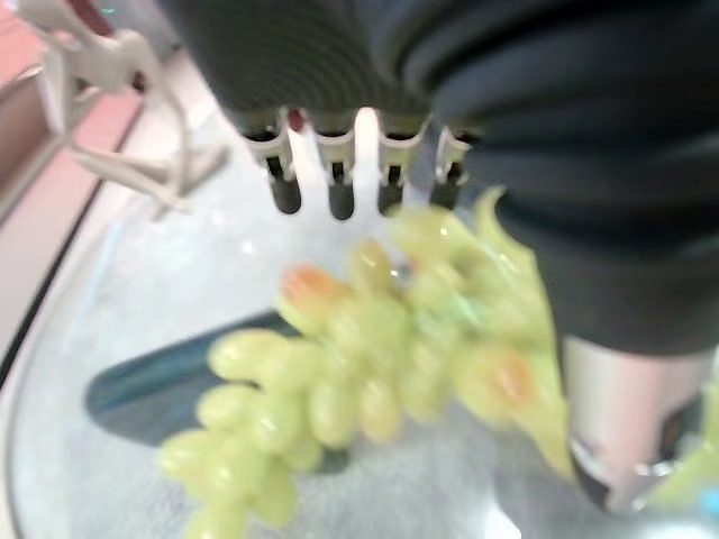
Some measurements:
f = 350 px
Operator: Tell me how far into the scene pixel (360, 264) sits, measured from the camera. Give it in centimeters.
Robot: 14.2 cm
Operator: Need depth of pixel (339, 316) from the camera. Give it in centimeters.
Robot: 13.4 cm
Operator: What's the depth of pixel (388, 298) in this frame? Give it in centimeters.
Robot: 13.6 cm
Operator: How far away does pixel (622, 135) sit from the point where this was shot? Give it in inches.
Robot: 1.7 in
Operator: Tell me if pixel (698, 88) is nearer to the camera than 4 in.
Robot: yes
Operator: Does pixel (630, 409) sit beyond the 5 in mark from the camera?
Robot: no
